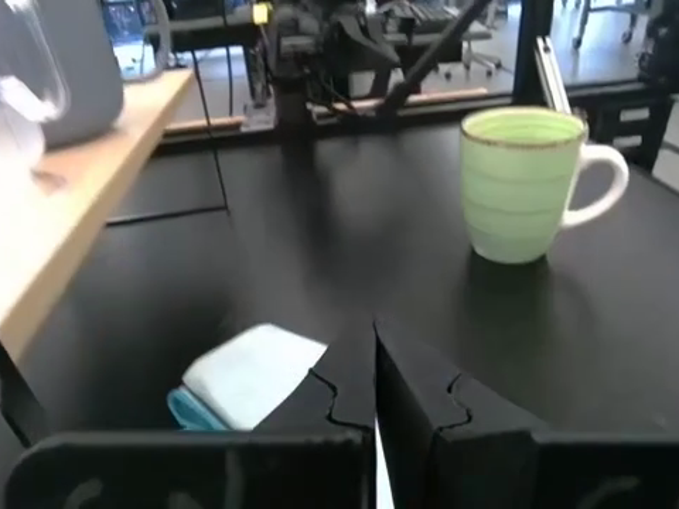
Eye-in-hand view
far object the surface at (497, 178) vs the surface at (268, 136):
the surface at (268, 136)
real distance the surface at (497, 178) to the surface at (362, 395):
29.0 centimeters
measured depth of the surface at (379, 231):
43.4 centimeters
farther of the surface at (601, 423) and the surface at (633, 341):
the surface at (633, 341)
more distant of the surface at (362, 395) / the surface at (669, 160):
the surface at (669, 160)
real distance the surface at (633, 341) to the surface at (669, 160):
278.7 centimeters
